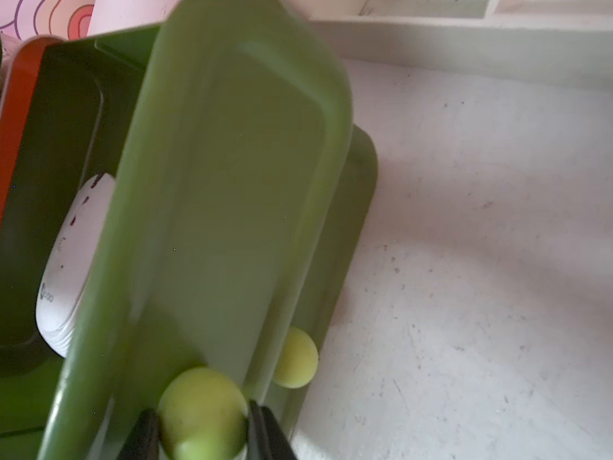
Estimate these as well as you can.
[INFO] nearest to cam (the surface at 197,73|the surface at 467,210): The surface at 197,73
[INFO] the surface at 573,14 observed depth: 13.9 centimeters
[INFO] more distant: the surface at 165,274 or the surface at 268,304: The surface at 268,304
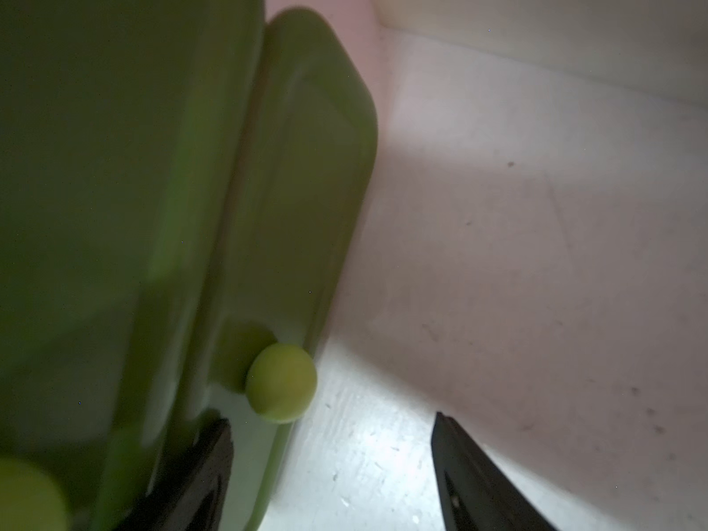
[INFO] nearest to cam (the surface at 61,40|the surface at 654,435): The surface at 61,40
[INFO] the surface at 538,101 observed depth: 11.1 centimeters
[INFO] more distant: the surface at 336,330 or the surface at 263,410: The surface at 336,330
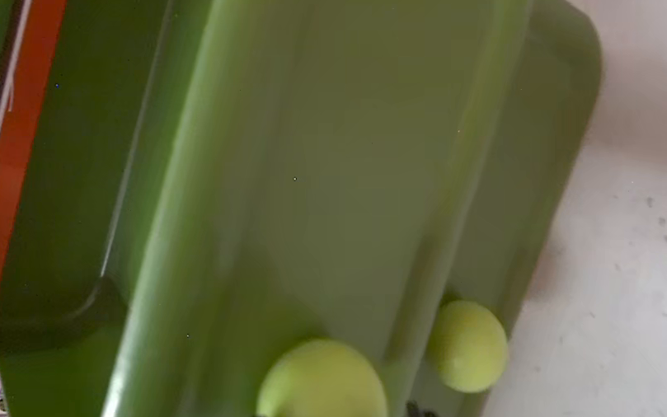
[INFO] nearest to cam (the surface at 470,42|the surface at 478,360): The surface at 470,42
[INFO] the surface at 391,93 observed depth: 9.6 centimeters
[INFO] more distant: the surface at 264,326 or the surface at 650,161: The surface at 650,161
